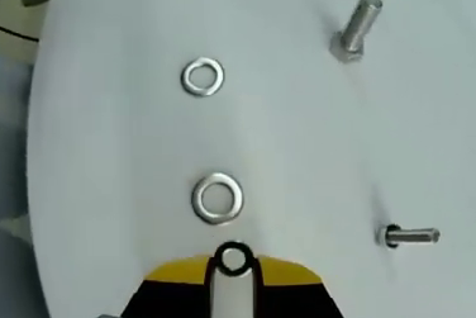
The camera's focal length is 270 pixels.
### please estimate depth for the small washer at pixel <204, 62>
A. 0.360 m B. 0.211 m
B.

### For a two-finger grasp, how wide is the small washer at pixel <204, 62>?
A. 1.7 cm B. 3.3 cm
B.

